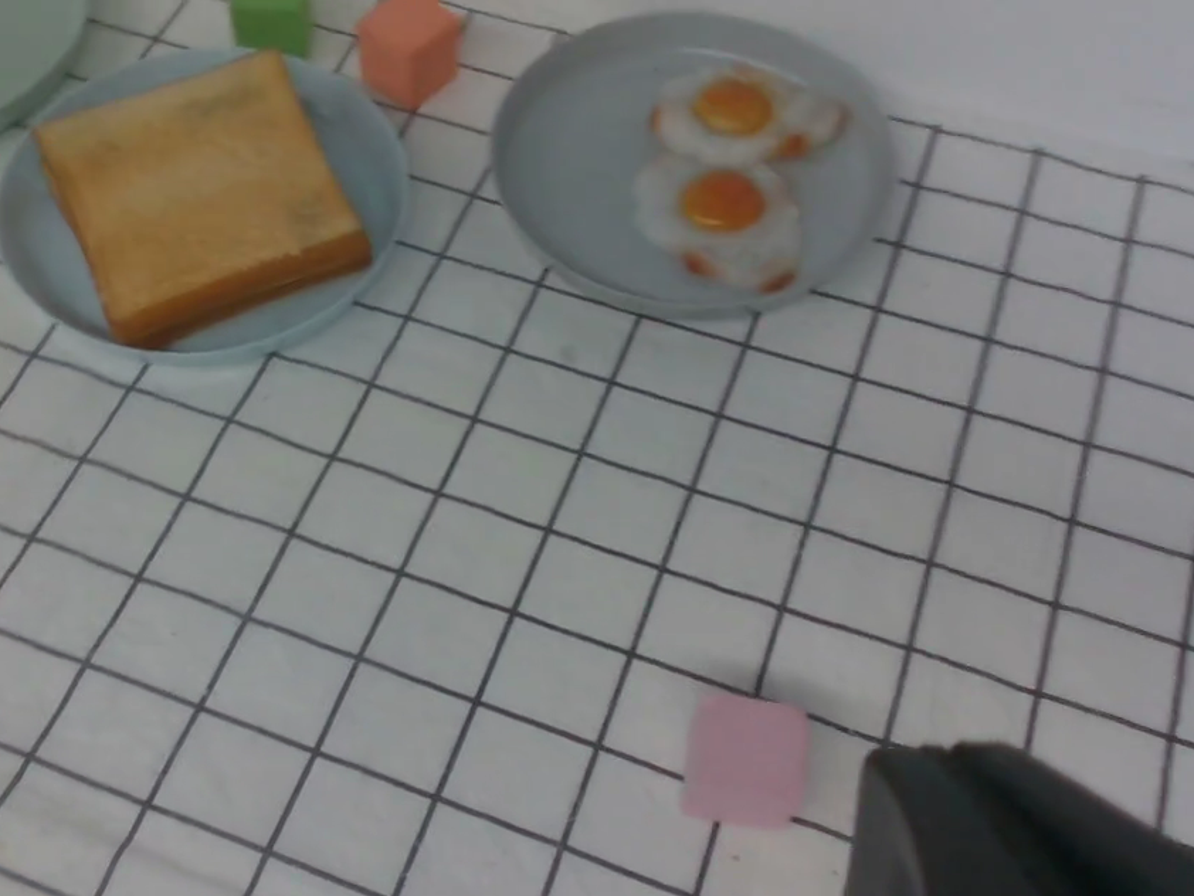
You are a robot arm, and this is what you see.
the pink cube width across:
4.0 centimetres
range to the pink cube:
43.5 centimetres
